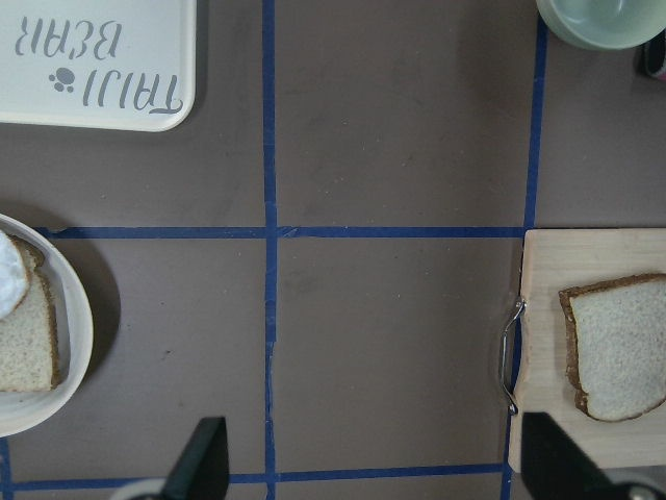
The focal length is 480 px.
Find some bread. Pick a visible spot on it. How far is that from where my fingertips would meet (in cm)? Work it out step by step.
Where the fingertips would meet: at (371, 427), depth ≈ 16.0 cm
Bread: at (616, 317), depth ≈ 44.3 cm
Forward = object depth − fingertip depth = 44.3 − 16.0 = 28.3 cm
Right of the fingertips ≈ 24.5 cm
Down from the fingertips ≈ 0.5 cm
Distance = √(forward² + right² + down²) = √(28.3² + 24.5² + 0.5²) = 37.4 cm
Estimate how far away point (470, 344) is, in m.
0.463
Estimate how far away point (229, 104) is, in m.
0.408
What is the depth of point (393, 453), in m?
0.475
